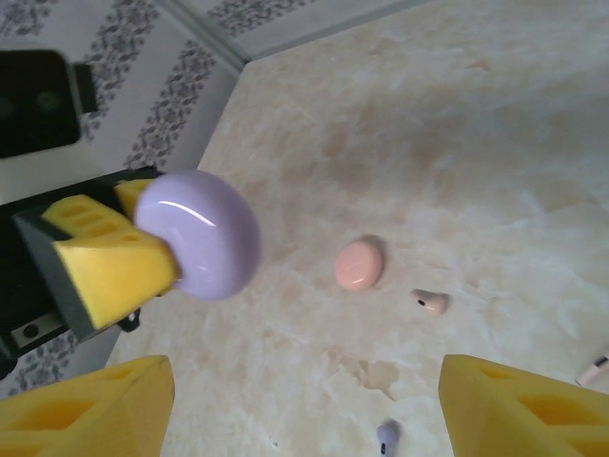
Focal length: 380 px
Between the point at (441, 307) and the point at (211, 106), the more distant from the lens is the point at (211, 106).
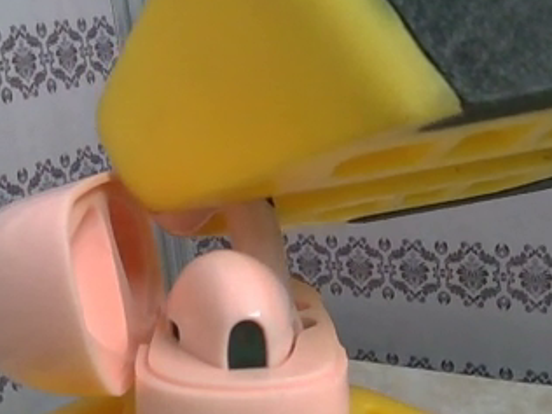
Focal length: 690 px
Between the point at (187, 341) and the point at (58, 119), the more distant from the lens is the point at (58, 119).
